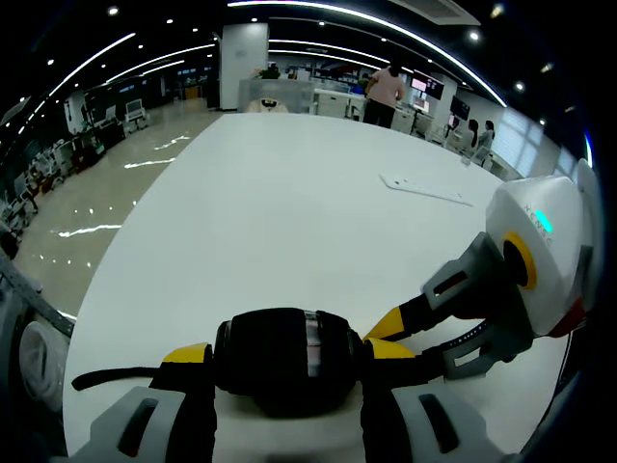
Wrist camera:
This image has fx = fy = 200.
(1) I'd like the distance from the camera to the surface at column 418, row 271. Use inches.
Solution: Roughly 8.7 in
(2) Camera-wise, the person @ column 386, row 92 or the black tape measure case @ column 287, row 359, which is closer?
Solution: The black tape measure case
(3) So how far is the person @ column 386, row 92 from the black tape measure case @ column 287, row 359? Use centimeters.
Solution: Roughly 314.5 cm
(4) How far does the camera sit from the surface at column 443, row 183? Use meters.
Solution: Roughly 0.434 m
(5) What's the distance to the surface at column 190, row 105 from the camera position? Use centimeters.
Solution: Roughly 397.8 cm
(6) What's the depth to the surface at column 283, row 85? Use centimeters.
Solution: Roughly 113.4 cm
